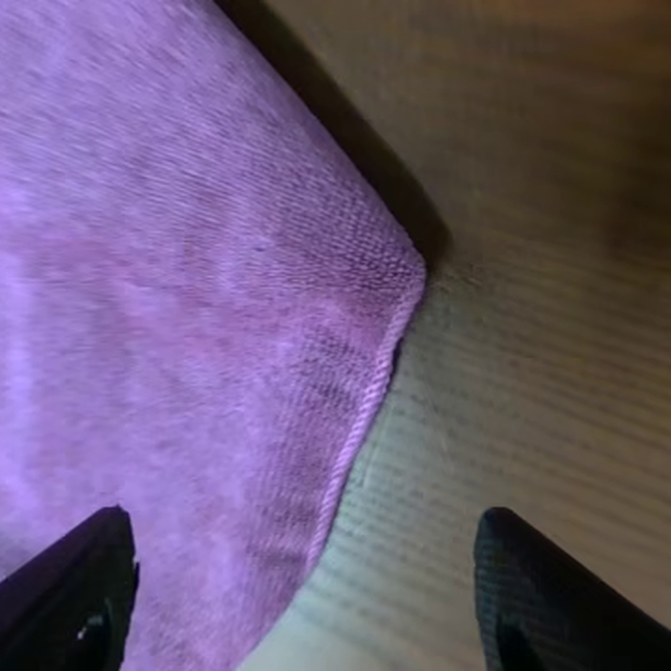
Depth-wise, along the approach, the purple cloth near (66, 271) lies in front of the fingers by 9.5 cm.
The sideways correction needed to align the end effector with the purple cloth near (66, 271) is 6.8 cm left.
